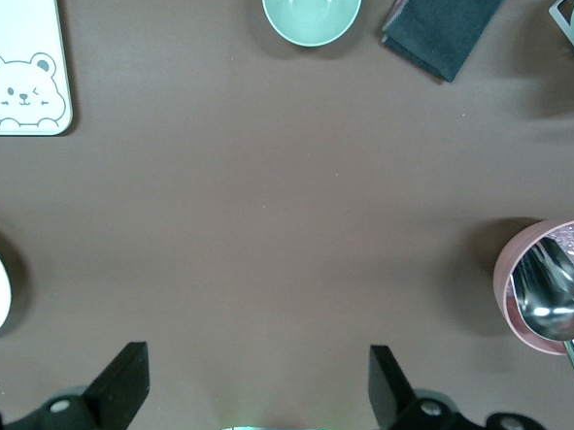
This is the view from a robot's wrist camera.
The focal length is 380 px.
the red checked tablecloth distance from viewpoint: Not visible
